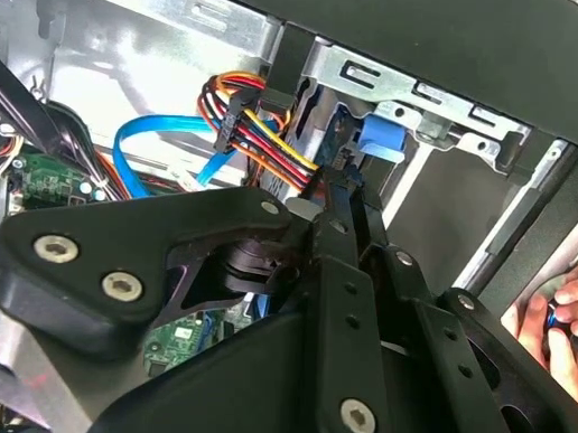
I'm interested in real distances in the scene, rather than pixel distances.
If I drew a straight line from the spot at pixel x=223, y=423 to the spot at pixel x=435, y=403, how long would it be? Round it. Answer: 0.04m
If I drew a straight line from the spot at pixel x=380, y=170 to the spot at pixel x=118, y=273, how long would it be? Round it. Answer: 0.12m
If I drew a straight line from the spot at pixel x=207, y=291 to the spot at pixel x=572, y=204, how long would it be? Round it. Answer: 0.14m
